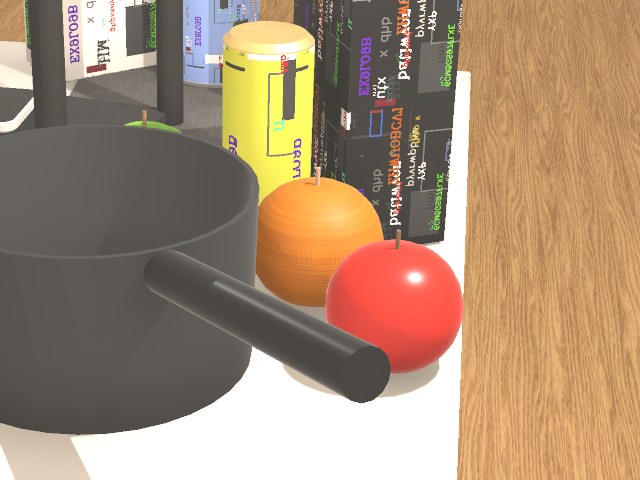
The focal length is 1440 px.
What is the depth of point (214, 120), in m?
1.073
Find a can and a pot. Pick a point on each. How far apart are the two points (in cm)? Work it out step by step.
Can: pixel (269, 100), depth ≈ 81.7 cm
Pot: pixel (120, 308), depth ≈ 66.2 cm
Difference in the image plane ≈ 12.7 cm
Depth difference = 81.7 - 66.2 = 15.5 cm
Distance = √(difference in the image plane² + depth difference²) = √(12.7² + 15.5²) = 20.0 cm
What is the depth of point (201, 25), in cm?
111.3
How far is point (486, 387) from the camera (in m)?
2.468
